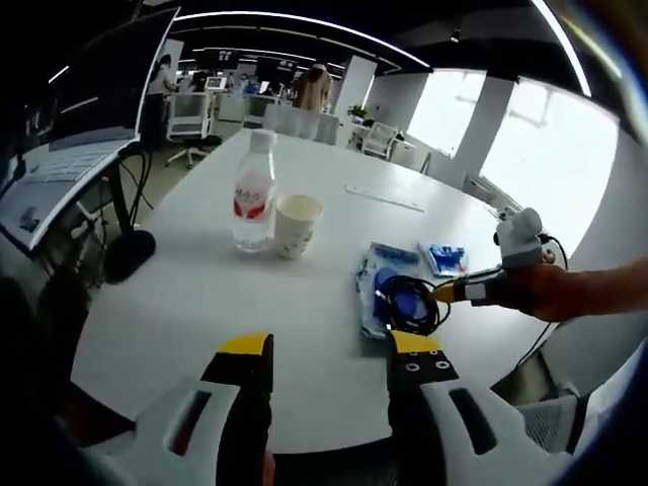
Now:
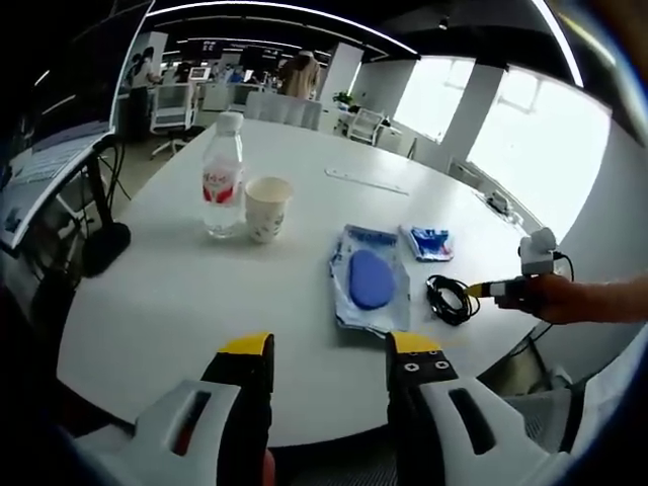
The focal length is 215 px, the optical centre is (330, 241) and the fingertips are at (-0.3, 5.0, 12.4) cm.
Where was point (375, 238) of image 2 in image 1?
[398, 256]
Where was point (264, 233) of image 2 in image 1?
[293, 249]
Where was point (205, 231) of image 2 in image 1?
[232, 244]
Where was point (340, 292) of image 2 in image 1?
[366, 306]
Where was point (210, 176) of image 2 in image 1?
[242, 192]
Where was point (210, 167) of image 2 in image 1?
[243, 183]
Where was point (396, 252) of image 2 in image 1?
[418, 271]
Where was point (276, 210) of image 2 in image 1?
[306, 227]
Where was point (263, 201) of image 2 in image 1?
[294, 219]
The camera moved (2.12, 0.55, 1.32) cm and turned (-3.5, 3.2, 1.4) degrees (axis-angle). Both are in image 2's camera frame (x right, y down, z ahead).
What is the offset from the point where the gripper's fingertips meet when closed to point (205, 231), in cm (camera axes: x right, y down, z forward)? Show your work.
In image 1: (232, 244)
Lens distortion: too large to triangulate
Estimated depth ≈ 28.1 cm
Right of the camera ≈ -18.8 cm
Down from the camera ≈ -1.6 cm
From the fingertips = (right, down, depth) − fingertips = (-18.8, -1.6, 28.1) − (-0.3, 5.0, 12.4) = (-18.5, -6.6, 15.7) cm
Would the fingertips close on that exact spot? no
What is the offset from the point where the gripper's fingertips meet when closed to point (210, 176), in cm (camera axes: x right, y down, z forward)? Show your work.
In image 1: (242, 192)
Lens distortion: too large to triangulate
Estimated depth ≈ 21.6 cm
Right of the camera ≈ -14.2 cm
Down from the camera ≈ -7.7 cm
From the fingertips = (right, down, depth) − fingertips = (-14.2, -7.7, 21.6) − (-0.3, 5.0, 12.4) = (-13.9, -12.7, 9.2) cm
Would the fingertips close on that exact spot? no
